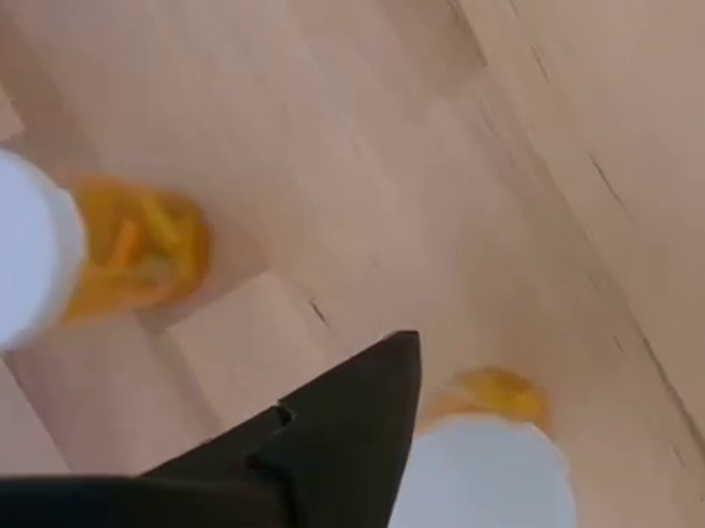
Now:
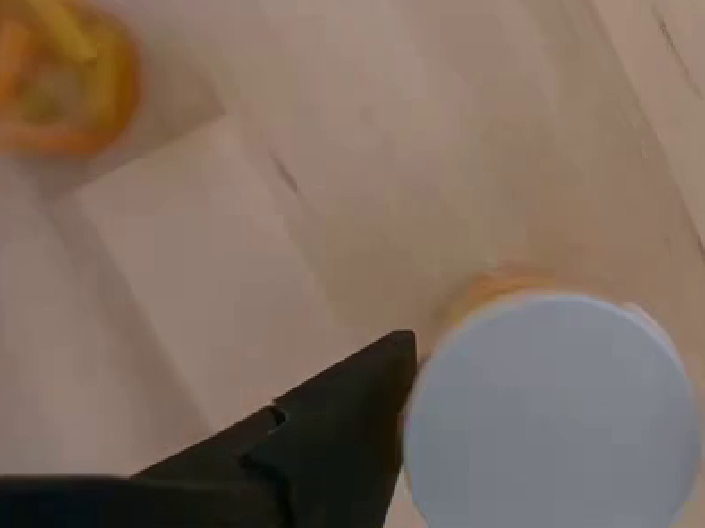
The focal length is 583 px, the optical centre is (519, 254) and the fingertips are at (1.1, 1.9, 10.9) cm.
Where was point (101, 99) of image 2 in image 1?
[184, 268]
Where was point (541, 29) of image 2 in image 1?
[501, 182]
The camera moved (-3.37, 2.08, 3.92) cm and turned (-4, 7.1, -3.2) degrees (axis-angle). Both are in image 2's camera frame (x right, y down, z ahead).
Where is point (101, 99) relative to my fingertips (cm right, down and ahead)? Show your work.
In image 1: (184, 268)
Lens distortion: small
With the camera's turn undone = (184, 268) rotated by (4, -7.1, 3.2) degrees = (80, 204)
Shift in y = 204 - 99 = 105 px
Pixels from centre = 204 - 254 = -50 px
Depth = (focal length * move down - pixels from centre * move ahead) / shift = (583 * 2.08 - (-50) * 3.92) / 105 = (1212.64 - (-196)) / 105 = 1408.64 / 105 = 13.4 cm
Right of the camera ≈ -9.8 cm
Down from the camera ≈ -3.6 cm
From the fingertips = (right, down, depth) - fingertips = (-9.8, -3.6, 13.4) - (1.1, 1.9, 10.9) = (-10.9, -5.5, 2.5) cm
Between the fingers? no
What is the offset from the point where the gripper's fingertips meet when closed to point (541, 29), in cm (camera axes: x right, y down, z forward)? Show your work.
In image 1: (501, 182)
Lens distortion: small
With the camera's turn undone = (501, 182) rotated by (4, -7.1, 3.2) degrees = (433, 136)
Shift in x = 433 - 541 = -108 px
Pixels from centre = 433 - 519 = -86 px
Depth = (focal length * move right - pixels from centre * move ahead) / shift = (583 * (-3.37) - (-86) * 3.92) / (-108) = (-1964.71 - (-337.12)) / (-108) = -1627.59 / (-108) = 15.1 cm
Right of the camera = (x - centre x) * depth / focal length = (541 - 519) * 15.1 / 583 = 0.6 cm
Down from the camera = (y - centre y) * depth / focal length = (29 - 254) * 15.1 / 583 = -5.8 cm
From the fingertips = (right, down, depth) - fingertips = (0.6, -5.8, 15.1) - (1.1, 1.9, 10.9) = (-0.5, -7.7, 4.2) cm
Between the fingers? no
